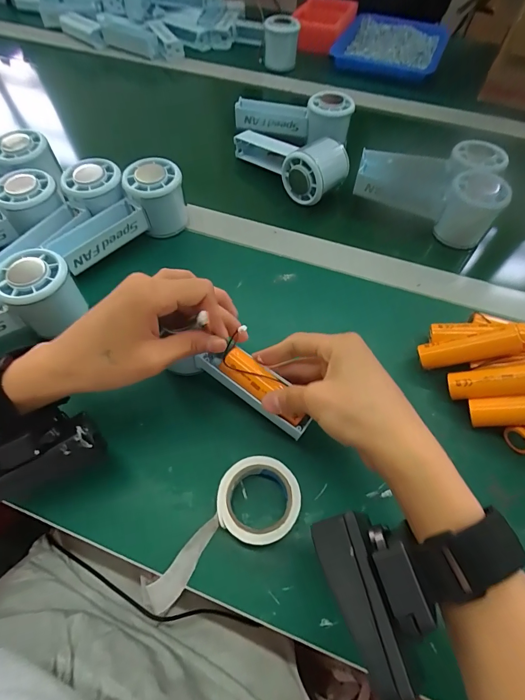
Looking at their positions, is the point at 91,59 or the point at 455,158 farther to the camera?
the point at 91,59

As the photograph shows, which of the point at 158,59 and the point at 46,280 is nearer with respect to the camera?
the point at 46,280

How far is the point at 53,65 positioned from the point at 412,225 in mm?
794

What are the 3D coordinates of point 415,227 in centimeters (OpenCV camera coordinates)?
(17.7, -14.2, 41.9)

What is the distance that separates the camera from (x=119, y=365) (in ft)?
0.708

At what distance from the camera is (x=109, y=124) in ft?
2.959

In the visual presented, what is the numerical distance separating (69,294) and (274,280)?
186 mm

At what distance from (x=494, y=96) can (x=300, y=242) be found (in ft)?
1.482

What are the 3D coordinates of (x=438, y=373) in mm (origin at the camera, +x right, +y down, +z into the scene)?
(148, 20, 302)

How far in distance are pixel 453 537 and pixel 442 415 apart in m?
0.149

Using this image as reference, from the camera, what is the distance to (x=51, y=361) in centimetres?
21.5

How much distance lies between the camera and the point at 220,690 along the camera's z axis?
0.331m

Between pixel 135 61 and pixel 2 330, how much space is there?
2.031 feet

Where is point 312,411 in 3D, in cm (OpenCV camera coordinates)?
(3.0, 3.6, 21.6)

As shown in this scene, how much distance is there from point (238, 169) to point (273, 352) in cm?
36.0

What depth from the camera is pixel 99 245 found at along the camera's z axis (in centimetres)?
35.1

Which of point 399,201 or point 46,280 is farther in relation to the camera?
point 399,201

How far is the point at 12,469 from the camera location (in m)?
0.219

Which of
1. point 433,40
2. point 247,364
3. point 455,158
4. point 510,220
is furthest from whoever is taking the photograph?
point 433,40

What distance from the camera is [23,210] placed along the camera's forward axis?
34.6 cm

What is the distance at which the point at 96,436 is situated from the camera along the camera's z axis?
243 millimetres

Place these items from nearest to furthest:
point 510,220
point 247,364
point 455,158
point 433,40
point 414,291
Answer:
point 247,364 < point 414,291 < point 455,158 < point 510,220 < point 433,40

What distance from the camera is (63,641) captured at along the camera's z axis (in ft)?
0.961
